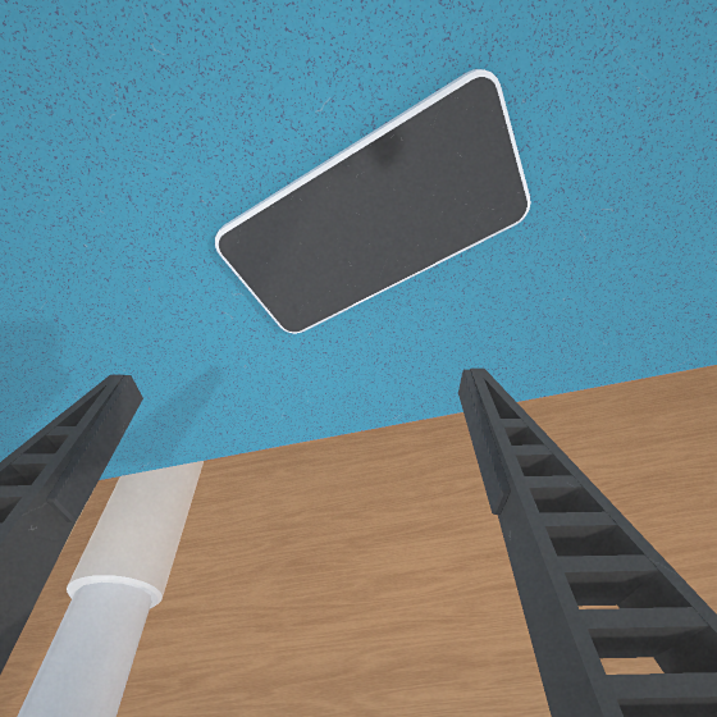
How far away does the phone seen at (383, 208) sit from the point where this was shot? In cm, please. 18.4 cm
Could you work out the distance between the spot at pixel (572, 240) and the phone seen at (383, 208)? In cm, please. 10.3 cm
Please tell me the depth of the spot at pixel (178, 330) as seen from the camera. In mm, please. 231 mm
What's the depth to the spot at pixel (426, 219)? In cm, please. 18.9 cm
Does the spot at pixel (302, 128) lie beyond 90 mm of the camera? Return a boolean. true
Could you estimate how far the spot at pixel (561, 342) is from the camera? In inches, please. 9.9 in
